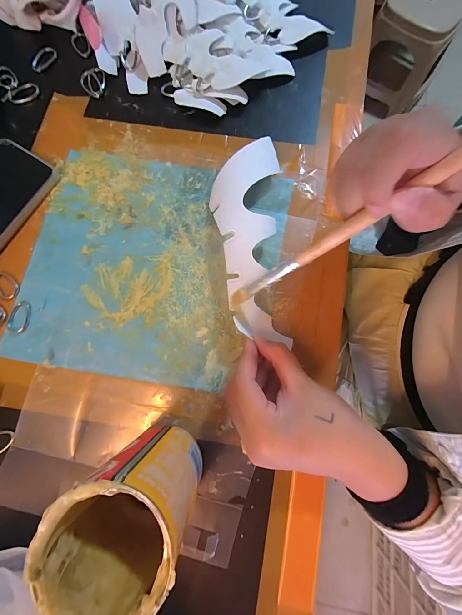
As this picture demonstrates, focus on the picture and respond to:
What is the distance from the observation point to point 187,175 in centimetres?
29.2

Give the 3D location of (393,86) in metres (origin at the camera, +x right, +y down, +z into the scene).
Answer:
(0.594, -0.808, 1.029)

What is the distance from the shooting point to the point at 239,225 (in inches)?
9.80

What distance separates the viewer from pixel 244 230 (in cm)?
24.9

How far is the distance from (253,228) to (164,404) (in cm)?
17.5

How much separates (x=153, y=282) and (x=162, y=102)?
21.0cm

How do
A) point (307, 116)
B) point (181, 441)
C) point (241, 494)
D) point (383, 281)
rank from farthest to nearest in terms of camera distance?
point (383, 281) > point (307, 116) > point (241, 494) > point (181, 441)

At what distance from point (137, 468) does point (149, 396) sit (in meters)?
0.11

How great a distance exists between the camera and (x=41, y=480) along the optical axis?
23.2 centimetres

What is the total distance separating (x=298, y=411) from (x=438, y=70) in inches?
59.02

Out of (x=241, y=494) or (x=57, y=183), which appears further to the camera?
(x=57, y=183)

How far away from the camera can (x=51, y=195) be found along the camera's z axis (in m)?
0.29

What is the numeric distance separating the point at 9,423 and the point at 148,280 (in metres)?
0.17

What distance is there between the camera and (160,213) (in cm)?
28.6

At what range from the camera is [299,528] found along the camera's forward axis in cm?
23.1

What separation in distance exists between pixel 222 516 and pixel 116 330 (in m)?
0.18

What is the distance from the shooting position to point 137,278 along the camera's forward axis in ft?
0.90

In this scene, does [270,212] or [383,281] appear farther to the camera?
[383,281]

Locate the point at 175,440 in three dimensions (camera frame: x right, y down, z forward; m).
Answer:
(-0.041, 0.098, 0.206)

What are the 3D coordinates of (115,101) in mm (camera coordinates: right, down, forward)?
(-130, -232, 316)

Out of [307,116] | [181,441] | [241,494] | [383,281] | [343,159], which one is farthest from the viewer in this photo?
[383,281]

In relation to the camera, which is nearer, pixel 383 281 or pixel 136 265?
pixel 136 265

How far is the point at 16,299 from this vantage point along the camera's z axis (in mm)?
270
